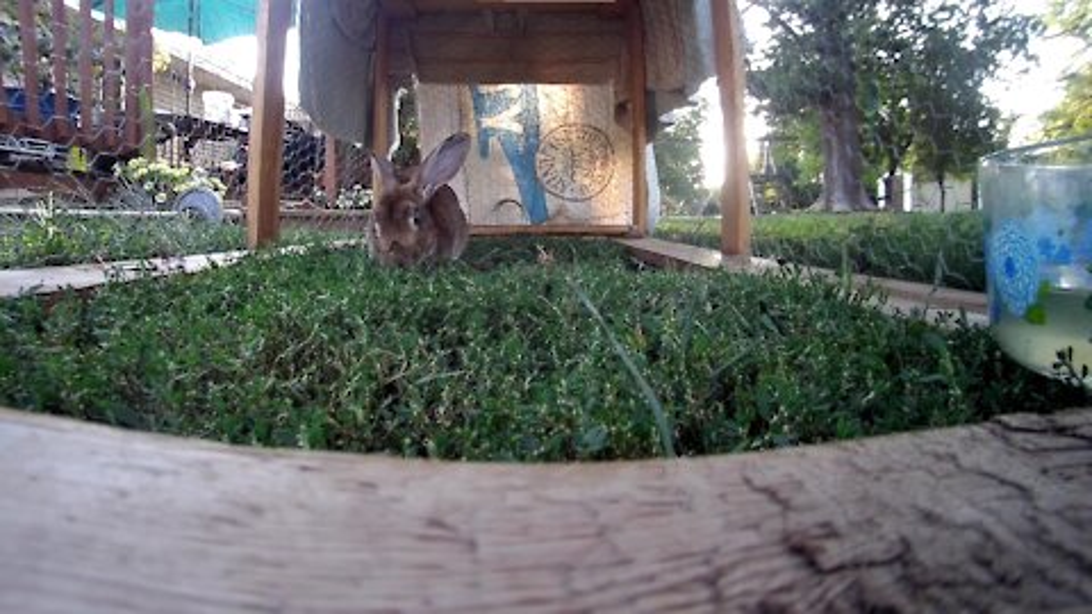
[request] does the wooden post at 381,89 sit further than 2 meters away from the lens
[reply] Yes
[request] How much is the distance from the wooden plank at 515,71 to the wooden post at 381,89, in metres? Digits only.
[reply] 0.35
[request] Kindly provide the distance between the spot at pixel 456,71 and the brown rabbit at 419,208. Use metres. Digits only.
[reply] 0.86
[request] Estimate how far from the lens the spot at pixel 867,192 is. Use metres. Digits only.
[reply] 4.71
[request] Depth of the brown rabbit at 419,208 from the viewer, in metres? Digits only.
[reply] 2.39
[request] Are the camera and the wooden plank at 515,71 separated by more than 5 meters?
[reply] No
